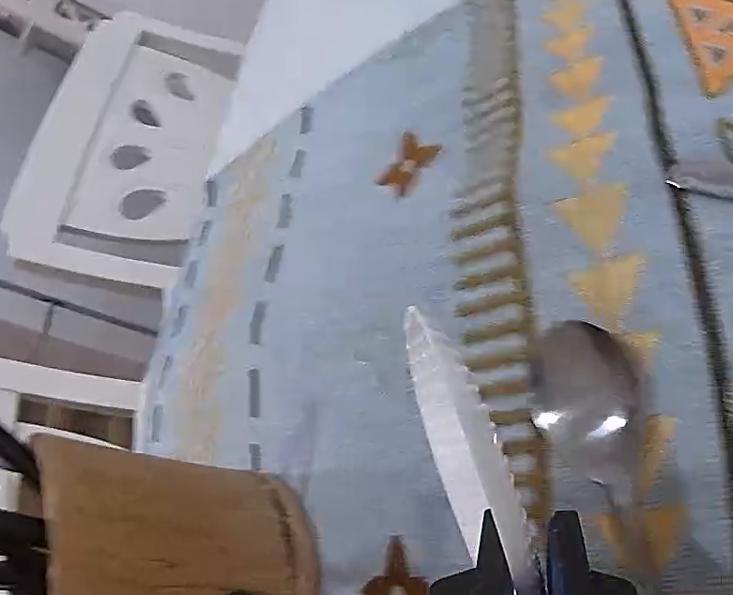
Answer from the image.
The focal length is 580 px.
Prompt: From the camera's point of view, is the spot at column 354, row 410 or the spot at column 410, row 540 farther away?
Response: spot at column 354, row 410

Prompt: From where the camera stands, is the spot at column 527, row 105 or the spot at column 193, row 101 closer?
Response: spot at column 527, row 105

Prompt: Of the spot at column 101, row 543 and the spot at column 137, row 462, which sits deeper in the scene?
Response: spot at column 137, row 462

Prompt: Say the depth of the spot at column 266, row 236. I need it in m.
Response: 0.378

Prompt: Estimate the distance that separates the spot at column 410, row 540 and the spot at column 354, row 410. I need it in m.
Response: 0.065

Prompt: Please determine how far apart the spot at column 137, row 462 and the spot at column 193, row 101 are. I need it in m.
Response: 0.565

